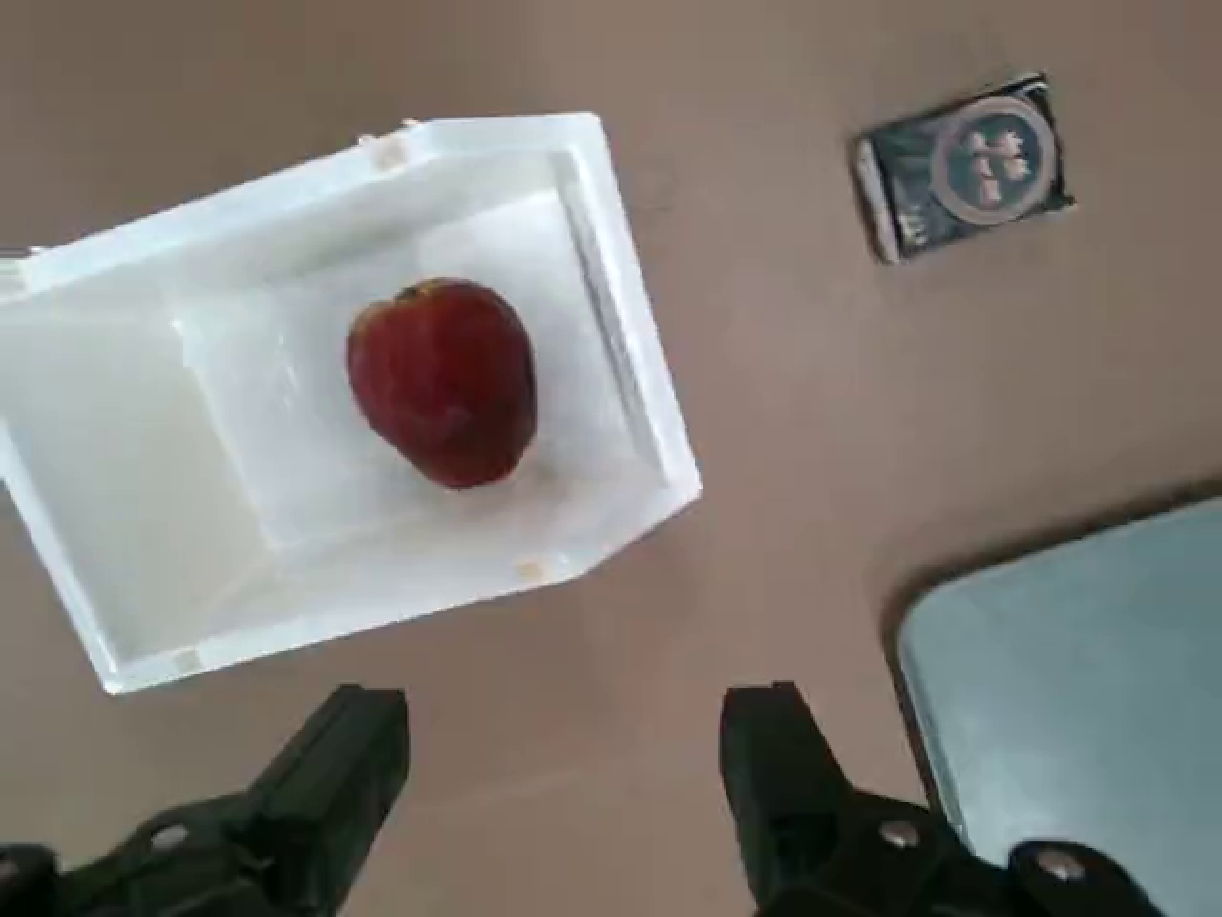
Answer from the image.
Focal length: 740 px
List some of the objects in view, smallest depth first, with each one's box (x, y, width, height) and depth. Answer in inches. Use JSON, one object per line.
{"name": "red apple", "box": [348, 279, 189, 210], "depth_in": 10.9}
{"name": "black snack packet", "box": [855, 75, 220, 187], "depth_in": 11.8}
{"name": "white plastic bin", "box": [0, 115, 701, 578], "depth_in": 13.3}

